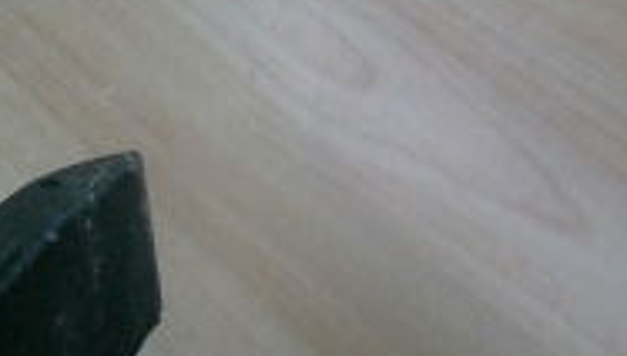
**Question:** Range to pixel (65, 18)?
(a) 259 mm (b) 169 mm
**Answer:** (b)

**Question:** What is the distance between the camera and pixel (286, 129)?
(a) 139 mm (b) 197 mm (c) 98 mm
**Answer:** (a)

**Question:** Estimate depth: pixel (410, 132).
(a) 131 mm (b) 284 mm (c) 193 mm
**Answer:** (a)

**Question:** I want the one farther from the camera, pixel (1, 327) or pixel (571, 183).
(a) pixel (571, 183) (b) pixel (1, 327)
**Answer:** (a)

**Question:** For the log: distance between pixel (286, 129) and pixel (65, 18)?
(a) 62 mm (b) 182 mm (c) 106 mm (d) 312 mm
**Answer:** (a)

